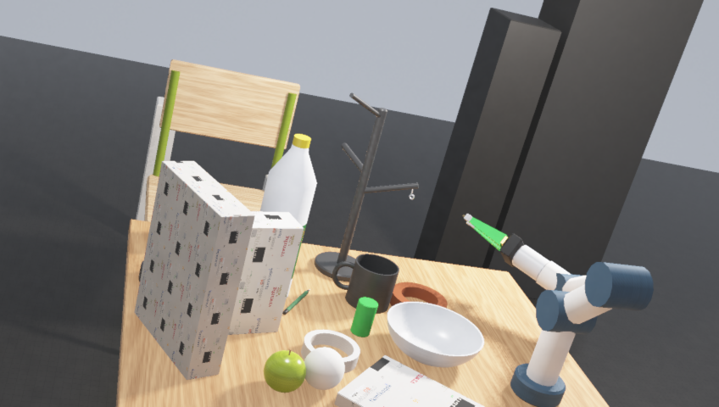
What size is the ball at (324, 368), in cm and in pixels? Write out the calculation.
Real size ≈ 6.4 cm
Opposite edges: (324, 348), (324, 389)
Size in the image = 389 − 348 = 41 px
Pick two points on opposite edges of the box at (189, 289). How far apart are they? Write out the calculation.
Real size ≈ 29.7 cm
Opposite edges: (175, 365), (210, 176)
Size in the image = √((210 − 175)² + (365 − 176)²) = 192 px
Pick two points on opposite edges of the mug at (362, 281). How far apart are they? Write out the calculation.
Real size ≈ 11.7 cm
Opposite edges: (354, 308), (371, 253)
Size in the image = √((371 − 354)² + (308 − 253)²) = 58 px
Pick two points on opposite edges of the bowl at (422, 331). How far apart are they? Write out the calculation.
Real size ≈ 17.4 cm
Opposite edges: (388, 320), (479, 351)
Size in the image = √((479 − 388)² + (351 − 320)²) = 96 px
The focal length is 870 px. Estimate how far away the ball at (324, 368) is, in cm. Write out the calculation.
Depth = focal length × real size / size in the image = 870 × 6.4 / 41 = 135.8 cm
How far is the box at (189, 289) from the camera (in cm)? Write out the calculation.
Depth = focal length × real size / size in the image = 870 × 29.7 / 192 = 134.6 cm
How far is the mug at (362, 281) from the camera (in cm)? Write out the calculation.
Depth = focal length × real size / size in the image = 870 × 11.7 / 58 = 175.5 cm
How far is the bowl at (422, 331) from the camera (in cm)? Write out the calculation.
Depth = focal length × real size / size in the image = 870 × 17.4 / 96 = 157.7 cm
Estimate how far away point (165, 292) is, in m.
1.371
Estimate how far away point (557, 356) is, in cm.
149.5
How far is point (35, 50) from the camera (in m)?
5.434
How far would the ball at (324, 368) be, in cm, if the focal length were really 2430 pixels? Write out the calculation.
Depth = focal length × real size / size in the image = 2430 × 6.4 / 41 = 379.3 cm
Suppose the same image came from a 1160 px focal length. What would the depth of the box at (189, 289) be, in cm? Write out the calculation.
Depth = focal length × real size / size in the image = 1160 × 29.7 / 192 = 179.4 cm
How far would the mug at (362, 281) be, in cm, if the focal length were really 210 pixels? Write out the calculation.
Depth = focal length × real size / size in the image = 210 × 11.7 / 58 = 42.4 cm
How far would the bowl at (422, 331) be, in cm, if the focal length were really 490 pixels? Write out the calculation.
Depth = focal length × real size / size in the image = 490 × 17.4 / 96 = 88.8 cm
